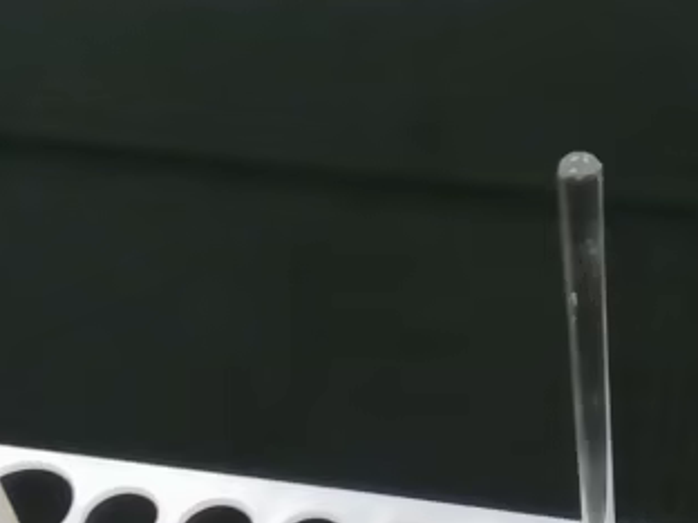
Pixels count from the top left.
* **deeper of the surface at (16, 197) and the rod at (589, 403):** the surface at (16, 197)
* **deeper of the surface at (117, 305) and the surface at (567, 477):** the surface at (117, 305)
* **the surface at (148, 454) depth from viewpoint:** 532 millimetres
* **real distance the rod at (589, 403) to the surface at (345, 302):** 291 millimetres
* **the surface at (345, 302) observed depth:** 581 millimetres
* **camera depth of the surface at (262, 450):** 527 millimetres
